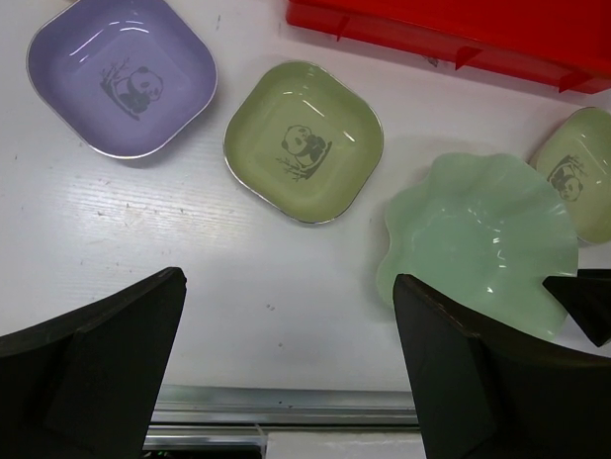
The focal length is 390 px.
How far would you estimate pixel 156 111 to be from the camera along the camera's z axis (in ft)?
1.26

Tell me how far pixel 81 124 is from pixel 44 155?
0.153ft

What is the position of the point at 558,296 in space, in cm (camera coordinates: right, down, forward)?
(26.3, 7.0, 40.2)

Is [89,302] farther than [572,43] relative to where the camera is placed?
No

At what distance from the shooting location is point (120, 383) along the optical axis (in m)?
0.10

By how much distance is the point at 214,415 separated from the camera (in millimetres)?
389

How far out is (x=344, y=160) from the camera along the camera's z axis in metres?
0.42

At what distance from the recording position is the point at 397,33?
38.8 cm

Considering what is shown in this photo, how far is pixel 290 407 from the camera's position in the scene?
0.40 metres

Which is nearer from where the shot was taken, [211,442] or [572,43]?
[211,442]

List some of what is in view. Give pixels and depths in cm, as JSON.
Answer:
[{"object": "green dish", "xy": [303, 141], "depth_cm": 41.3}, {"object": "lavender dish", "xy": [121, 74], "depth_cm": 37.7}]

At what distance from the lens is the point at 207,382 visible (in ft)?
1.26

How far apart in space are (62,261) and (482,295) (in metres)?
0.45

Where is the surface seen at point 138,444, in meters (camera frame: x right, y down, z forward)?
(-0.049, 0.063, 0.112)

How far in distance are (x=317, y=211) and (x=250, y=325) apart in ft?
0.45

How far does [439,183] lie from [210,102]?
0.808ft

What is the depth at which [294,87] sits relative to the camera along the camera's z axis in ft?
1.34

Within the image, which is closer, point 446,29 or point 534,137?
point 446,29
